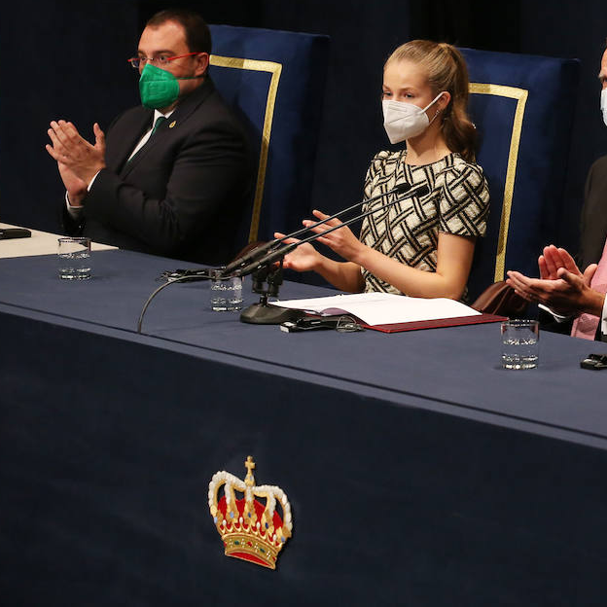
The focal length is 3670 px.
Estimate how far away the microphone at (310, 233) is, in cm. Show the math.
Opposite edges: (216, 277), (426, 183)
True size across the view ≈ 40.1 cm
Apparent size = √((426 - 216)² + (277 - 183)²) = 230 px
Depth = focal length · true size / apparent size = 3670 · 40.1 / 230 = 639.9 cm
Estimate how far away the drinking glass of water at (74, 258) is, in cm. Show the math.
Opposite edges: (74, 237), (74, 280)
True size across the view ≈ 8.3 cm
Apparent size = 280 - 237 = 43 px
Depth = focal length · true size / apparent size = 3670 · 8.3 / 43 = 708.4 cm
